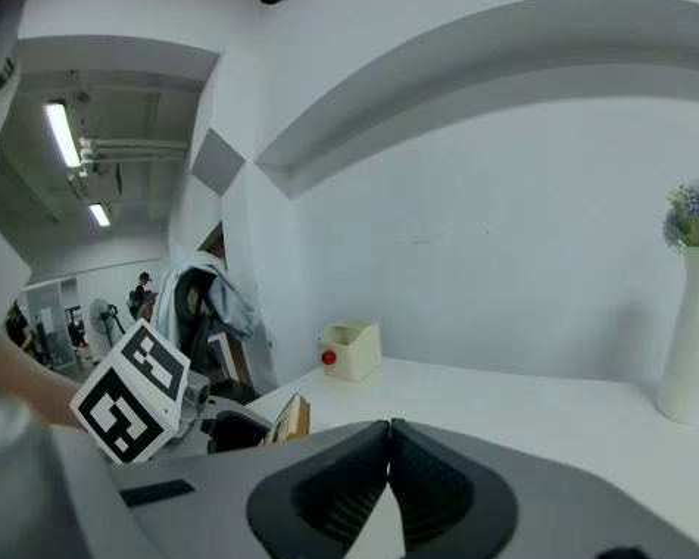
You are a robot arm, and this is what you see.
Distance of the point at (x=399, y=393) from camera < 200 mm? no
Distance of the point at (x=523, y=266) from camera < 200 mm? no
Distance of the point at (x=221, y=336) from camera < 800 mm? no
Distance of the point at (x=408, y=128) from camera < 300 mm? no
